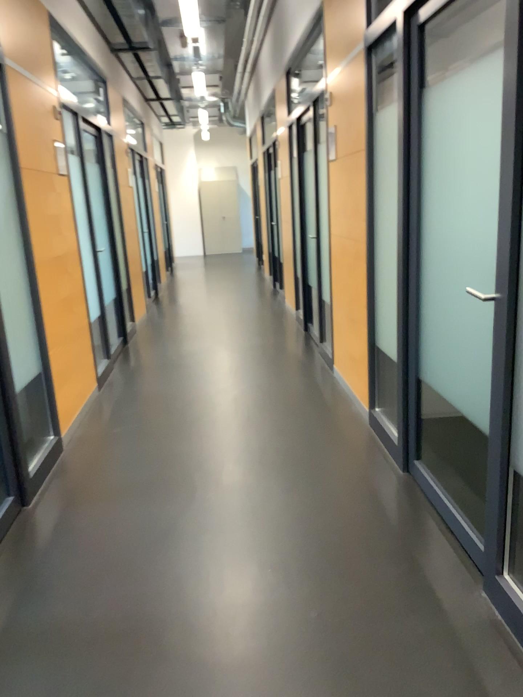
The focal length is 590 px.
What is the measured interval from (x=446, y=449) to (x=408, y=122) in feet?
5.43

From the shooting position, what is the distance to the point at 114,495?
282 cm

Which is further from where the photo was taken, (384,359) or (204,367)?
(204,367)

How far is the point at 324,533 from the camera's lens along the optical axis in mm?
2404

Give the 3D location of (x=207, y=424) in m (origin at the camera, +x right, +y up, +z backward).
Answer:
(-0.35, -0.49, -3.66)

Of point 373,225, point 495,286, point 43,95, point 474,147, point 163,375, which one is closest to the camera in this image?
point 495,286

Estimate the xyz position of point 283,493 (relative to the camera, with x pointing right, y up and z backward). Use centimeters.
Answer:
(10, -69, -276)

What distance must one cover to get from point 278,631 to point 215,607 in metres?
0.25

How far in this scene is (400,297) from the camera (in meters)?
2.78

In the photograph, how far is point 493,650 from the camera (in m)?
1.76

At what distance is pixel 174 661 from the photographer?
1.78 m

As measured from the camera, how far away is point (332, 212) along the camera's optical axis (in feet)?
12.4

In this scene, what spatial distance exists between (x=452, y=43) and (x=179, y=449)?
8.99 ft

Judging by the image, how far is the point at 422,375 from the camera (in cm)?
268

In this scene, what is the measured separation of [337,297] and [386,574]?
209cm

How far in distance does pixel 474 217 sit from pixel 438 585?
1.26 meters

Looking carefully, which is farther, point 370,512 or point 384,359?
point 384,359

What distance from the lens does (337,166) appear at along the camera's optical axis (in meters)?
3.60

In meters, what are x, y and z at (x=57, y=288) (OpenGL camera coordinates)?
(-1.24, 0.35, -3.53)

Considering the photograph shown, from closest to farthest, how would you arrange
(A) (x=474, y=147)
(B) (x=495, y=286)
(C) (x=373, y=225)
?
(B) (x=495, y=286), (A) (x=474, y=147), (C) (x=373, y=225)

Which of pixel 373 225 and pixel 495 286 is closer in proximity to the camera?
pixel 495 286

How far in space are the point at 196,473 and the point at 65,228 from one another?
186 centimetres

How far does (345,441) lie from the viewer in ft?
10.8
